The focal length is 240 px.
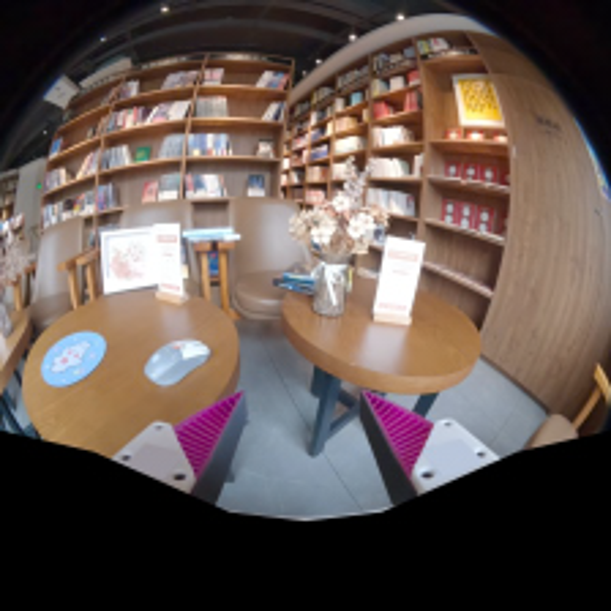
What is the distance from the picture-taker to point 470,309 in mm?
1706

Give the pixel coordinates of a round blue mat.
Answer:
(75, 355)

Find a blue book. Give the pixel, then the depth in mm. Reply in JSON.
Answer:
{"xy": [295, 276], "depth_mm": 742}

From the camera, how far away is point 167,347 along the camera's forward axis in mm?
350

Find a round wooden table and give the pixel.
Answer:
(110,405)

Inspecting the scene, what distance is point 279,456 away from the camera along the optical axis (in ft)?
2.382

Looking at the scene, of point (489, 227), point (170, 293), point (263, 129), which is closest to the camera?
point (170, 293)

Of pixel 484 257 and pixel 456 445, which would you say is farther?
pixel 484 257

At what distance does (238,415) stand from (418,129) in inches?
105.08

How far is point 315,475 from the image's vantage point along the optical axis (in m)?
0.661

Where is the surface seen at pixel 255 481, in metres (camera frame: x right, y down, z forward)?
(-0.168, 0.588, 0.616)

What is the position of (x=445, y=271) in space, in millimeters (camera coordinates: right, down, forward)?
(1163, -274, 1723)

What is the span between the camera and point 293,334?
20.87 inches

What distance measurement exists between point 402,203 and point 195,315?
2.154 meters

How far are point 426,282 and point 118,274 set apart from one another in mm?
2376

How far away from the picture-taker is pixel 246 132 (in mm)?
1824

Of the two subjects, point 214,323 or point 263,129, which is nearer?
point 214,323

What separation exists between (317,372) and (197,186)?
5.751ft

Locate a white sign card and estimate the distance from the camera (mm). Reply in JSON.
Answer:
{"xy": [399, 279], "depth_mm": 565}

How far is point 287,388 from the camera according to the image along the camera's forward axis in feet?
3.514

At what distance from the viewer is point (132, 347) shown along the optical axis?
38.0 centimetres
